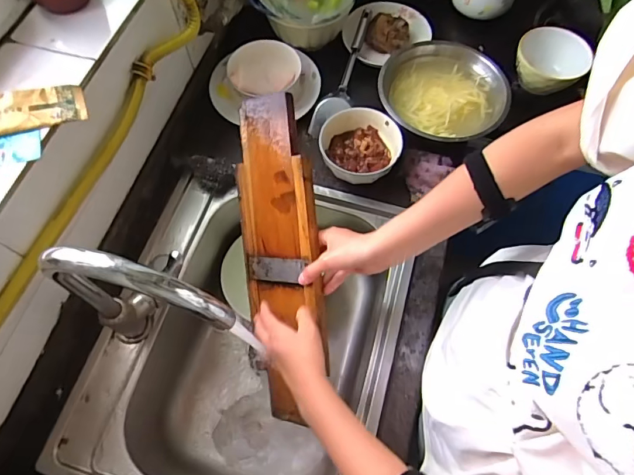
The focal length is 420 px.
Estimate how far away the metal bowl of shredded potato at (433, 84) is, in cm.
78.7
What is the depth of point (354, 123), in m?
0.71
